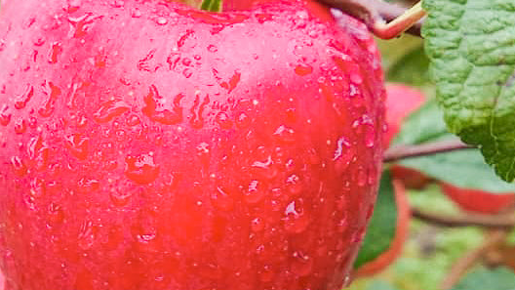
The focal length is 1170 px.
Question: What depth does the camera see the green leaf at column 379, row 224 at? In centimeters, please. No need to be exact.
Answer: roughly 29 centimetres

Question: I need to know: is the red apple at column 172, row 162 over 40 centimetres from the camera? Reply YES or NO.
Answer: NO

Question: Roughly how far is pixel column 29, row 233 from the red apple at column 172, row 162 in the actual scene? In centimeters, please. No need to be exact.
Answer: roughly 3 centimetres

